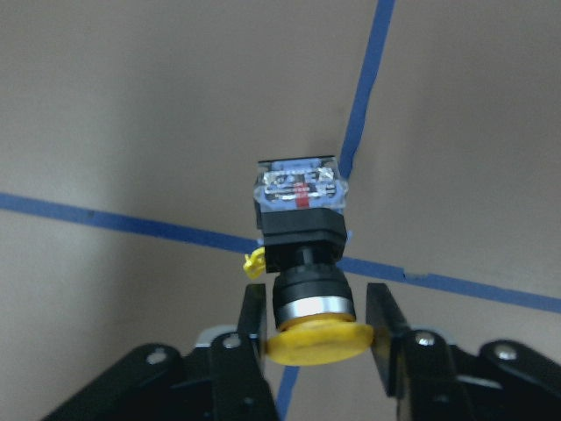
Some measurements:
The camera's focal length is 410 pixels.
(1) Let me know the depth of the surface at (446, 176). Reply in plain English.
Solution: From where the picture was taken, the surface at (446, 176) is about 25.2 centimetres away.
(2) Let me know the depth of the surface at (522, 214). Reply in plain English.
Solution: From where the picture was taken, the surface at (522, 214) is about 26.1 centimetres away.
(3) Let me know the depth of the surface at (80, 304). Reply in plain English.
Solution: From where the picture was taken, the surface at (80, 304) is about 24.2 centimetres away.
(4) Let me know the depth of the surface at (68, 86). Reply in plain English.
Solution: From where the picture was taken, the surface at (68, 86) is about 22.3 centimetres away.
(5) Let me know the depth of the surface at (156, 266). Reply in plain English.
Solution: From where the picture was taken, the surface at (156, 266) is about 24.3 centimetres away.
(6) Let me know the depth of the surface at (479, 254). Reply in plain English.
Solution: From where the picture was taken, the surface at (479, 254) is about 26.3 centimetres away.
